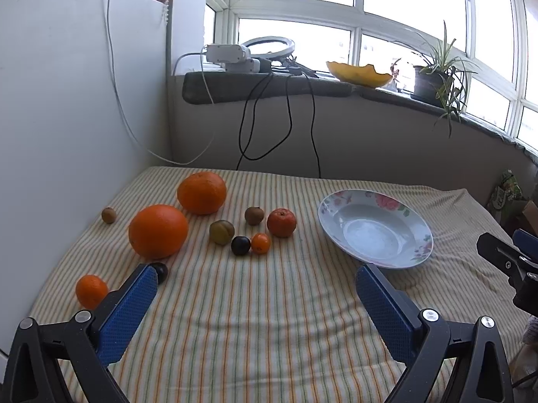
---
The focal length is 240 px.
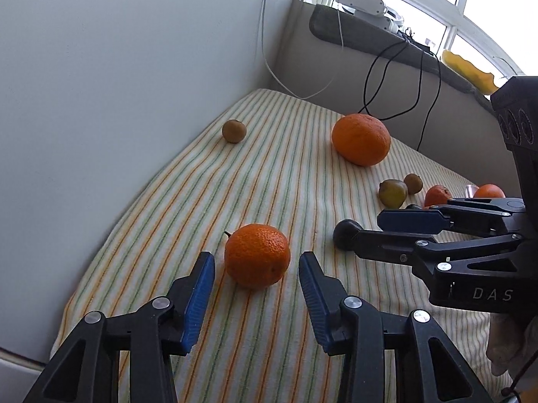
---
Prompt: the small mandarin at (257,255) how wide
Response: Just about 3.6 centimetres.

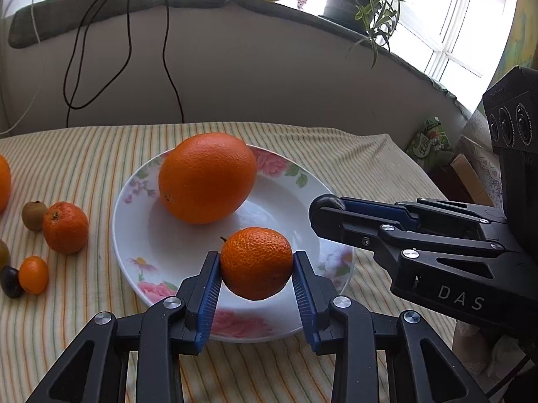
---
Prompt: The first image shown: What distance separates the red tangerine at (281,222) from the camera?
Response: It's about 30.6 centimetres away.

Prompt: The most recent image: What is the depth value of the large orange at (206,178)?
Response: Roughly 14.8 centimetres.

